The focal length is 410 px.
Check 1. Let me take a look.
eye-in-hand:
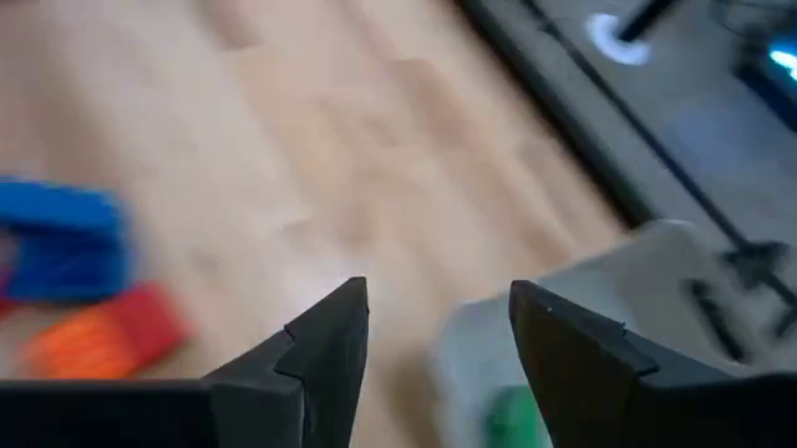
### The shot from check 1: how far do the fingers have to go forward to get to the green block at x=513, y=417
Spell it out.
Eight centimetres.

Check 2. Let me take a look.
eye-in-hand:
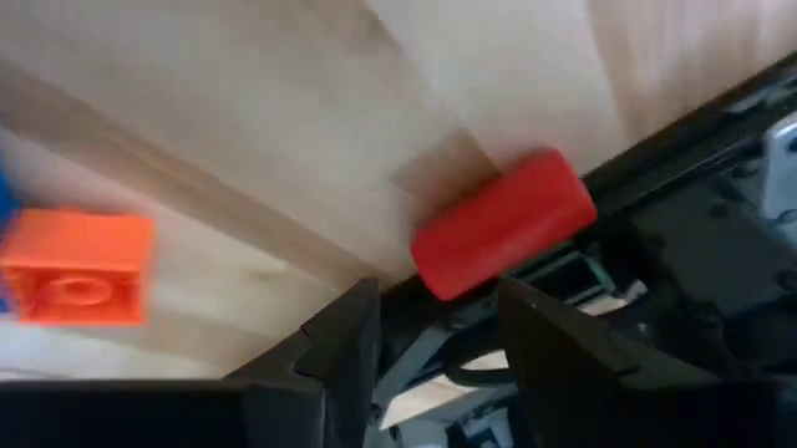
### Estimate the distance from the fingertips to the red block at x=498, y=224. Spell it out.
Four centimetres.

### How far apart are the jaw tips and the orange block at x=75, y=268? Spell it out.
Ten centimetres.

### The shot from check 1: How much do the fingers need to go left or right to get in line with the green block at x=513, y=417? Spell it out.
Five centimetres right.

